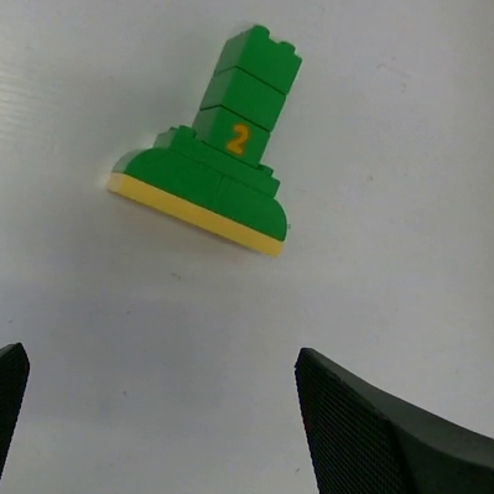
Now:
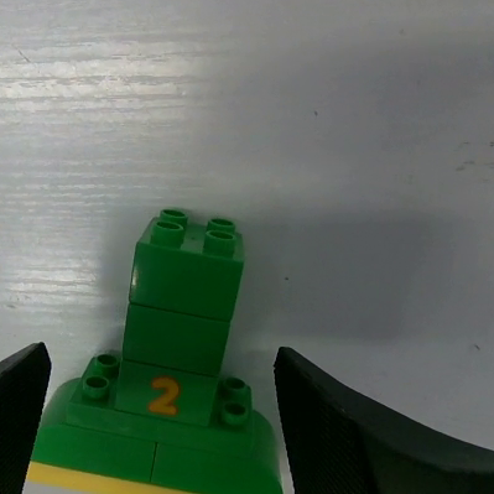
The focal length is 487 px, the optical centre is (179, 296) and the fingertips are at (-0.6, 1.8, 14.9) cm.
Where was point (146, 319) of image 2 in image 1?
[242, 80]
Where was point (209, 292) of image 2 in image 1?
[281, 72]
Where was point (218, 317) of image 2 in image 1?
[281, 91]
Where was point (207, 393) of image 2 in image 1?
[261, 143]
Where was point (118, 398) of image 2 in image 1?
[208, 134]
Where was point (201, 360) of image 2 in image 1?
[265, 118]
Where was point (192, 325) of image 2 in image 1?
[266, 91]
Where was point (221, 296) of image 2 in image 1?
[286, 76]
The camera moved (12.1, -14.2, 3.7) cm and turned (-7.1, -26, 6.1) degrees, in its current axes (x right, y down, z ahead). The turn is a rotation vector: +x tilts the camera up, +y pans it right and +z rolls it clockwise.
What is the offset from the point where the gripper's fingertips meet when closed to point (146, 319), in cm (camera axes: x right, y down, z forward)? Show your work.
Match in image 1: (242, 80)
Lens distortion: small
Corrected for the turn = (242, 80) rotated by (7.1, 26, -6.1) degrees = (479, -67)
Shift in y = -67 − 319 = -386 px
Pixels from centre = -67 − 296 = -363 px
Depth = (focal length × move down − pixels from centre × move ahead) / shift = (487 × (-14.2) − (-363) × 3.7) / (-386) = (-6915.4 − (-1343.1)) / (-386) = -5572.3 / (-386) = 14.4 cm
Right of the camera = (x − centre x) × depth / focal length = (146 − 179) × 14.4 / 487 = -1.0 cm
Down from the camera = (y − centre y) × depth / focal length = (319 − 296) × 14.4 / 487 = 0.7 cm
From the fingertips = (right, down, depth) − fingertips = (-1.0, 0.7, 14.4) − (-0.6, 1.8, 14.9) = (-0.4, -1.1, -0.5) cm
Between the fingers? maybe
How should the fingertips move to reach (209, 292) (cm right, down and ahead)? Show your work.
Match in image 1: (281, 72)
Lens distortion: small
Corrected for the turn = (281, 72) rotated by (7.1, 26, -6.1) degrees = (539, -99)
Shift in y = -99 − 292 = -391 px
Pixels from centre = -99 − 296 = -395 px
Depth = (focal length × move down − pixels from centre × move ahead) / shift = (487 × (-14.2) − (-395) × 3.7) / (-391) = (-6915.4 − (-1461.5)) / (-391) = -5453.9 / (-391) = 13.9 cm
Right of the camera = (x − centre x) × depth / focal length = (209 − 179) × 13.9 / 487 = 0.9 cm
Down from the camera = (y − centre y) × depth / focal length = (292 − 296) × 13.9 / 487 = -0.1 cm
From the fingertips = (right, down, depth) − fingertips = (0.9, -0.1, 13.9) − (-0.6, 1.8, 14.9) = (1.5, -1.9, -1.0) cm
Between the fingers? no
